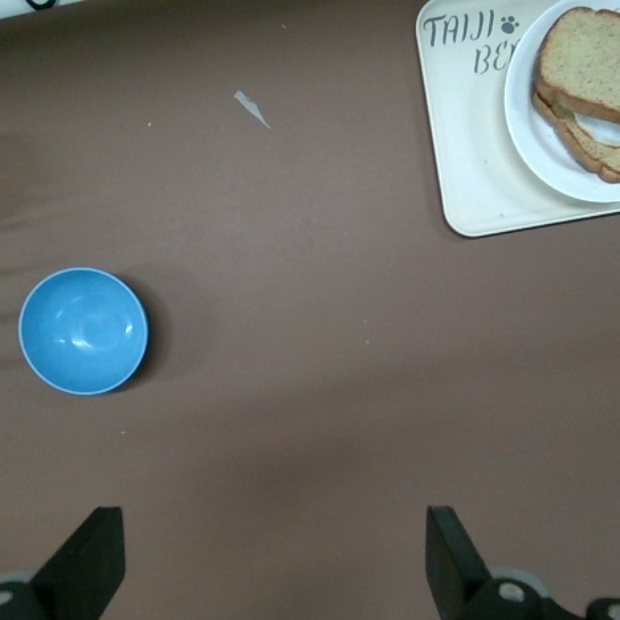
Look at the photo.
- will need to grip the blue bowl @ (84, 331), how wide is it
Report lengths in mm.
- About 135 mm
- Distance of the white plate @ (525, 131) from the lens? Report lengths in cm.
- About 56.5 cm
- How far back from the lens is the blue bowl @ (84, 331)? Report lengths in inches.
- About 22.8 in
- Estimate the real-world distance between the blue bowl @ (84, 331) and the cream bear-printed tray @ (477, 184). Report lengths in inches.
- About 18.7 in
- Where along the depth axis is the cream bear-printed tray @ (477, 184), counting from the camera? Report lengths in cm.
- About 58.1 cm
